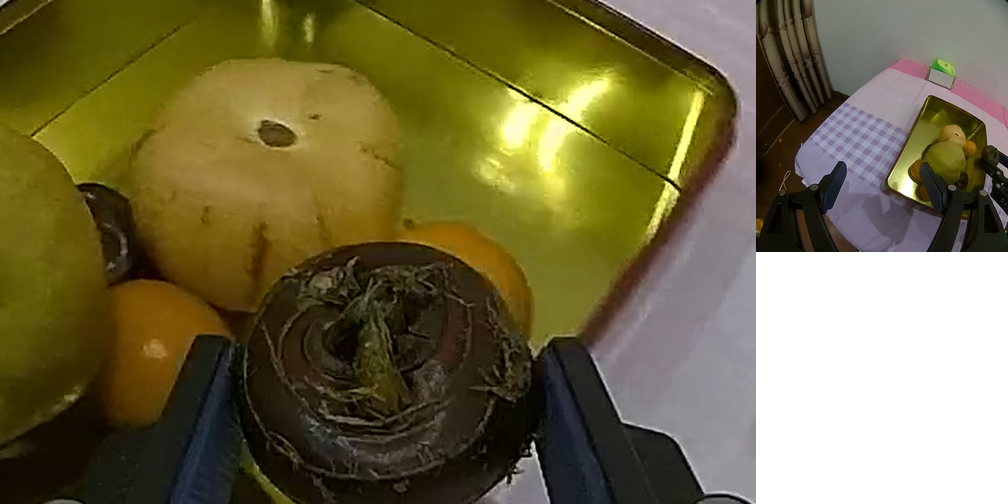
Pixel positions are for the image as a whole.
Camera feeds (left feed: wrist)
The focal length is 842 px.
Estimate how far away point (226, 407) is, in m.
0.103
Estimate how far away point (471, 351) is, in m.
0.104
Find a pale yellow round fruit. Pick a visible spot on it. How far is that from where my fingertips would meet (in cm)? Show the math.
Where the fingertips would meet: at (391, 375), depth ≈ 12.9 cm
Pale yellow round fruit: at (263, 169), depth ≈ 17.9 cm
Ahead = object depth − fingertip depth = 17.9 − 12.9 = 5.0 cm
Right of the fingertips ≈ -2.7 cm
Down from the fingertips ≈ -3.1 cm
Total distance = √(ahead² + right² + down²) = √(5.0² + (-2.7)² + (-3.1)²) = 6.5 cm
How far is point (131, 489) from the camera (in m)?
0.081
